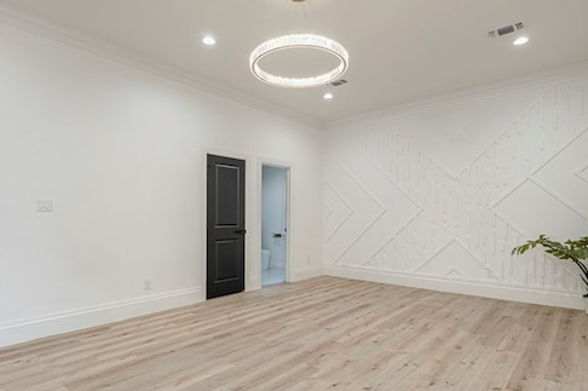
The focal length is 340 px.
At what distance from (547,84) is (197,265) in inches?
217

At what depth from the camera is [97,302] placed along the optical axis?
3.70 metres

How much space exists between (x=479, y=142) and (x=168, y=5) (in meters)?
4.70

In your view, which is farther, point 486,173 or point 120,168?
point 486,173

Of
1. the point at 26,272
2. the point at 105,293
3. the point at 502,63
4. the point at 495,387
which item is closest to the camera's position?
the point at 495,387

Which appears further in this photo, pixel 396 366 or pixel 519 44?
pixel 519 44

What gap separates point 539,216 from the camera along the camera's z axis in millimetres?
4888

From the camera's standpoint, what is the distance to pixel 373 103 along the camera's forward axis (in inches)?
242

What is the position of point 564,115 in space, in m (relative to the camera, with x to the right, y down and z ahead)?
(3.65, -1.06, 4.81)

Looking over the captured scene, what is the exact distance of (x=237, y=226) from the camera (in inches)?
212

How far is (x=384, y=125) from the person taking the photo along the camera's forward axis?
6.46m

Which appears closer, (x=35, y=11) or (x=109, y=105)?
(x=35, y=11)

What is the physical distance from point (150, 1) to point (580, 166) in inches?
217

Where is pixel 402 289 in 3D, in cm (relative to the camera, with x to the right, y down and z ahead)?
(180, 160, 566)

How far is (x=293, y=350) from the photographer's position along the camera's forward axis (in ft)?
9.83

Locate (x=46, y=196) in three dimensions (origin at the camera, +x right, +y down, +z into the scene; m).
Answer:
(-2.54, 0.02, 3.40)

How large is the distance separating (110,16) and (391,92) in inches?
158

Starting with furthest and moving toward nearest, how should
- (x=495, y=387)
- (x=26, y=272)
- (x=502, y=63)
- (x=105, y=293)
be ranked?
(x=502, y=63) > (x=105, y=293) > (x=26, y=272) > (x=495, y=387)

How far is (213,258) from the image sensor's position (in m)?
4.96

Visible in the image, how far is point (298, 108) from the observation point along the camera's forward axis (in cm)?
632

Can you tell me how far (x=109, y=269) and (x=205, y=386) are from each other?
2192mm

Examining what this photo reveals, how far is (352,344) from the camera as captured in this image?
3.18 m

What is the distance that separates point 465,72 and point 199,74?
3.68 meters
